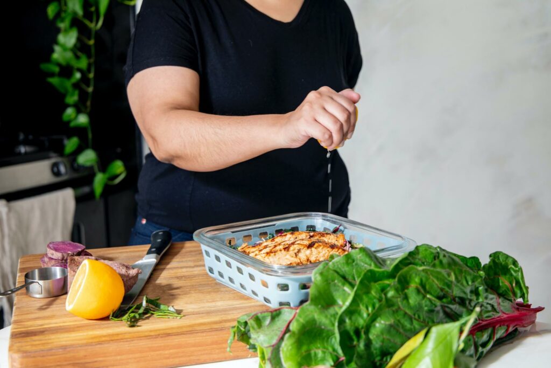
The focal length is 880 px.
3.7 in of clearance, enough for the purple sweet potato slice at <116, 266>? Answer in JSON.
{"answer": true}

Does the lemon half at <94, 291> measure less than 6.1 in from side to side? Answer in JSON.
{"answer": true}

what's the real distance the lemon half at <94, 291> to the purple sweet potato slice at <116, 266>
Give it in inches. Answer in JSON.
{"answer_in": 3.0}

